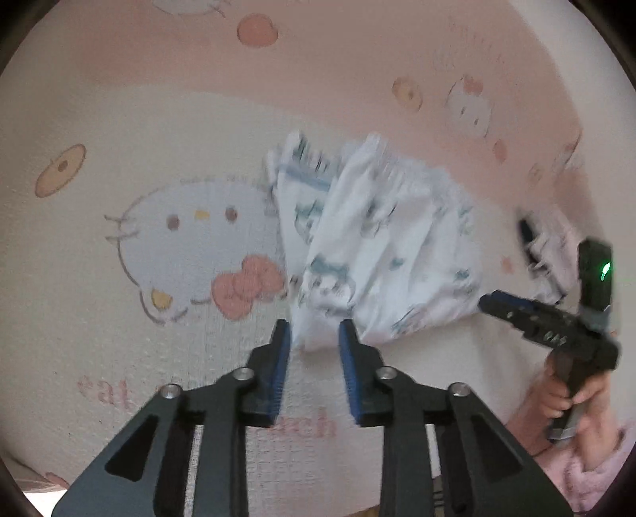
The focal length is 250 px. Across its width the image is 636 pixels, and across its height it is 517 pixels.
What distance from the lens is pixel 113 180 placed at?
0.136 meters

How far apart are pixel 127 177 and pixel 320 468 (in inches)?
10.23

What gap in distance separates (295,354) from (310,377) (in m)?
0.019

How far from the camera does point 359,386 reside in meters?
0.072

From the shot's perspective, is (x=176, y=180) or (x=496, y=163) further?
(x=496, y=163)

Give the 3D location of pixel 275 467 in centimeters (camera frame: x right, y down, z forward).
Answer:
(-2.6, 13.1, 11.7)

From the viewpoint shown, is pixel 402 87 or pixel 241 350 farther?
pixel 402 87

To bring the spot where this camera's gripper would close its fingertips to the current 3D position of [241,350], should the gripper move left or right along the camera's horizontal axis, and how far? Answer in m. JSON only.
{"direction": "left", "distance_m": 0.045}

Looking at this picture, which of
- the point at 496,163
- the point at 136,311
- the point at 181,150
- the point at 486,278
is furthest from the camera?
the point at 496,163

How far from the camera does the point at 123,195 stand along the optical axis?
0.449 feet

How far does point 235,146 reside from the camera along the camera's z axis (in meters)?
0.191

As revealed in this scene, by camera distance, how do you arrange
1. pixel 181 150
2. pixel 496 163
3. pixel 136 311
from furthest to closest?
pixel 496 163, pixel 181 150, pixel 136 311

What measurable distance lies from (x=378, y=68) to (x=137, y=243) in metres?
0.430

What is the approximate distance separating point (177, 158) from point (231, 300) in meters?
0.127

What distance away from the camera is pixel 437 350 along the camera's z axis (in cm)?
19.7

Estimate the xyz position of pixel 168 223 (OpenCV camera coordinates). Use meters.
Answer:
(-0.102, -0.030, 0.148)

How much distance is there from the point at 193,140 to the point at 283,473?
0.269m

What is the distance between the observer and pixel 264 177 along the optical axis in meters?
0.192

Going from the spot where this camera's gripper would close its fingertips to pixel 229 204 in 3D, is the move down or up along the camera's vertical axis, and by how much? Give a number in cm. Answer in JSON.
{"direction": "up", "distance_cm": 8.1}

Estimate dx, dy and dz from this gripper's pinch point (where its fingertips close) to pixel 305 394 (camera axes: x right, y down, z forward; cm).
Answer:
(-0.6, 5.0, 1.5)

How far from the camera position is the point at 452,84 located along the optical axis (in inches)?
12.99

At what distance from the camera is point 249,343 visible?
0.475 feet

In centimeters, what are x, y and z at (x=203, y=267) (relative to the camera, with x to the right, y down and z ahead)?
(-7.4, 0.1, 15.0)

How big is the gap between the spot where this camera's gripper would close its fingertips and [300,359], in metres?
0.037

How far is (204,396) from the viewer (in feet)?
0.212

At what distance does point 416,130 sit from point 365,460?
0.440m
